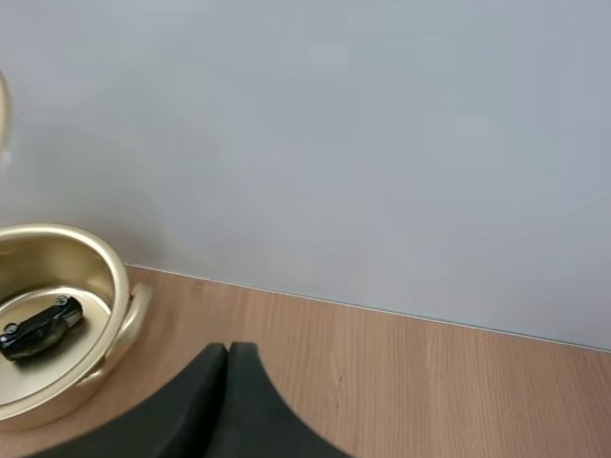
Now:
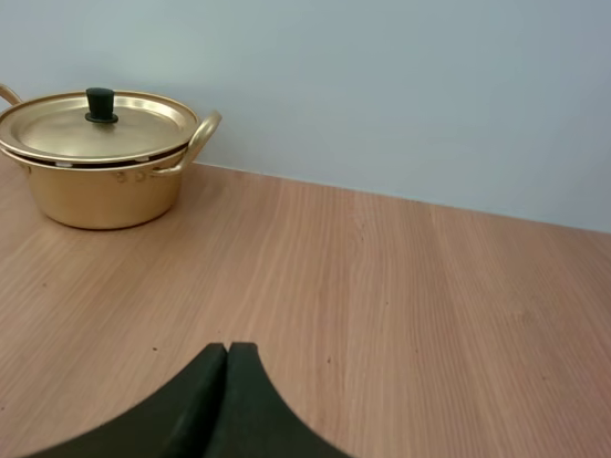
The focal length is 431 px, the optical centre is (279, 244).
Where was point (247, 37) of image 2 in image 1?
[182, 158]
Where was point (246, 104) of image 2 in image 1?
[195, 221]
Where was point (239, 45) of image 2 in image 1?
[174, 166]
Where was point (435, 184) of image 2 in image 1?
[434, 304]
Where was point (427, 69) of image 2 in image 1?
[426, 204]
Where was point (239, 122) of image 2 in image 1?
[190, 236]
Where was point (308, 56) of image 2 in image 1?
[265, 183]
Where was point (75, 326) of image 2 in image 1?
out of view
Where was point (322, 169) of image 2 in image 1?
[297, 283]
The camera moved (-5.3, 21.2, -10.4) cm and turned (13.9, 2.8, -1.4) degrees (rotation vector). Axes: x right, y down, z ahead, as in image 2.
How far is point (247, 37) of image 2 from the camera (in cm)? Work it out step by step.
Same point in image 1: (182, 158)
Lens distortion: small
With the camera's turn undone = (182, 158) rotated by (-13.9, -2.8, 1.4) degrees = (162, 261)
Parallax in y = 261 - 37 = 224 px
Pixels from centre = 261 - 244 = 17 px
Depth = (focal length · move down - pixels from centre · move ahead) / parallax = (431 · 21.2 - 17 · (-10.4)) / 224 = (9137.2 - (-176.8)) / 224 = 9314 / 224 = 41.6 cm
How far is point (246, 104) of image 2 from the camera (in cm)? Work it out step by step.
Same point in image 1: (195, 221)
Lens distortion: small
With the camera's turn undone = (195, 221) rotated by (-13.9, -2.8, 1.4) degrees = (171, 325)
Parallax in y = 325 - 104 = 221 px
Pixels from centre = 325 - 244 = 81 px
Depth = (focal length · move down - pixels from centre · move ahead) / parallax = (431 · 21.2 - 81 · (-10.4)) / 221 = (9137.2 - (-842.4)) / 221 = 9979.6 / 221 = 45.2 cm
